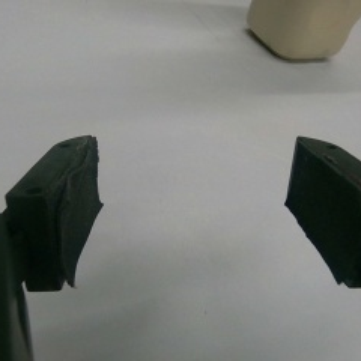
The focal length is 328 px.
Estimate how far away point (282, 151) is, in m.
0.213
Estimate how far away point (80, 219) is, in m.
0.091
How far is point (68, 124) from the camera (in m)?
0.189
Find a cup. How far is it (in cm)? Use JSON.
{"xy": [307, 26], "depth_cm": 27.7}
